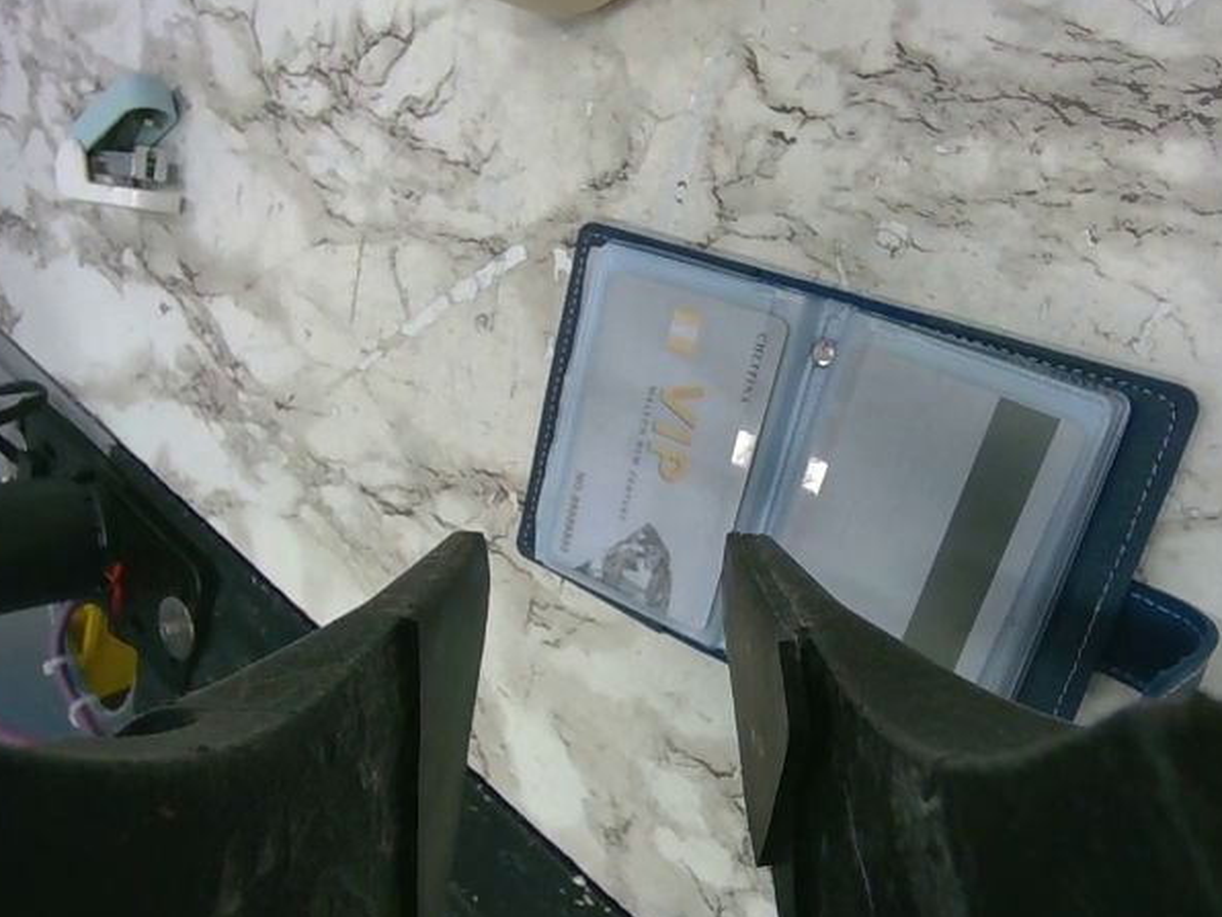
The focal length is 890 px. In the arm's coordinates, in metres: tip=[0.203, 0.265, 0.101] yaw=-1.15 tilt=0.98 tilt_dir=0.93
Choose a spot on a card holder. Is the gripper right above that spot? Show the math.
Card holder: at (784, 409)
Going straight down, the gripper lands at: (812, 499)
Offset right in the picture ≈ -0.009 m
Offset up in the picture ≈ 0.022 m
Picture right, in the arm's axes = (cos(yaw), sin(yaw)) = (cos(-1.15), sin(-1.15)) = (0.408, -0.913)
Picture up, in the arm's axes = (-sin(yaw), cos(yaw)) = (0.913, 0.408)
Move = offset right × picture right + offset up × picture up = -0.009 × (0.408, -0.913) + 0.022 × (0.913, 0.408) = (0.016, 0.017) m
Target = tip + move = (0.203, 0.265) + (0.016, 0.017) = (0.219, 0.282) m
Length of the move = √(0.016² + 0.017²) = 0.023 m
Lined up (within 0.02 m)? 0.023 ≥ 0.02, so no
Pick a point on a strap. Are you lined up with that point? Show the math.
Strap: at (1163, 639)
Going straight down, the gripper lands at: (812, 499)
Offset right in the picture ≈ 0.074 m
Offset up in the picture ≈ -0.024 m
Picture right, in the arm's axes = (cos(yaw), sin(yaw)) = (cos(-1.15), sin(-1.15)) = (0.408, -0.913)
Picture up, in the arm's axes = (-sin(yaw), cos(yaw)) = (0.913, 0.408)
Move = offset right × picture right + offset up × picture up = 0.074 × (0.408, -0.913) + (-0.024) × (0.913, 0.408) = (0.008, -0.077) m
Target = tip + move = (0.203, 0.265) + (0.008, -0.077) = (0.211, 0.188) m
Length of the move = √(0.008² + (-0.077)²) = 0.077 m
Lined up (within 0.02 m)? 0.077 ≥ 0.02, so no
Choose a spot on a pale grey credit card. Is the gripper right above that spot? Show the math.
Pale grey credit card: at (681, 347)
Going straight down, the gripper lands at: (812, 499)
Offset right in the picture ≈ -0.037 m
Offset up in the picture ≈ 0.037 m
Picture right, in the arm's axes = (cos(yaw), sin(yaw)) = (cos(-1.15), sin(-1.15)) = (0.408, -0.913)
Picture up, in the arm's axes = (-sin(yaw), cos(yaw)) = (0.913, 0.408)
Move = offset right × picture right + offset up × picture up = -0.037 × (0.408, -0.913) + 0.037 × (0.913, 0.408) = (0.019, 0.049) m
Target = tip + move = (0.203, 0.265) + (0.019, 0.049) = (0.222, 0.314) m
Length of the move = √(0.019² + 0.049²) = 0.053 m
Lined up (within 0.02 m)? 0.053 ≥ 0.02, so no
